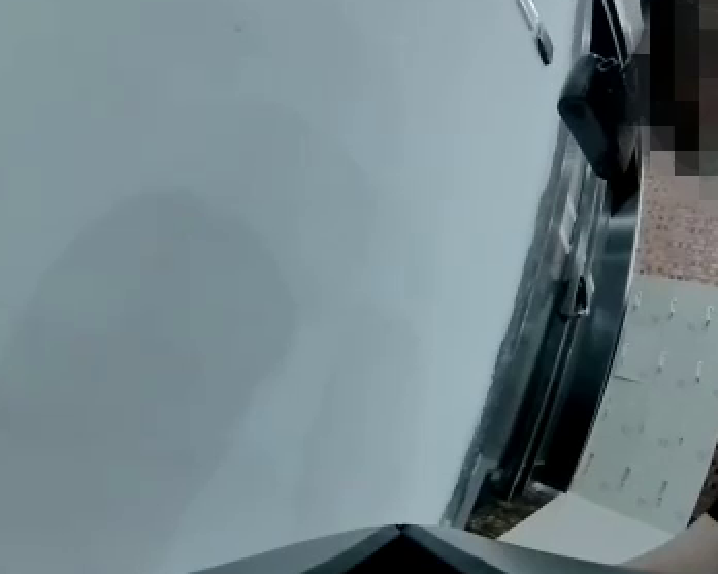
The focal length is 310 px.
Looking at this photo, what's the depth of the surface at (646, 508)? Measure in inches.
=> Around 41.5 inches.
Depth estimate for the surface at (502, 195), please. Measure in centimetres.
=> Around 51.5 centimetres.
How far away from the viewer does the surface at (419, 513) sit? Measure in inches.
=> Around 17.3 inches.
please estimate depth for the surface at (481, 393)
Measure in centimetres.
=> Around 53.1 centimetres.
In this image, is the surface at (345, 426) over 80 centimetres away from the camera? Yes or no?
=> No.
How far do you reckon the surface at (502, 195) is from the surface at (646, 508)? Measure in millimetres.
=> Around 2082 millimetres.
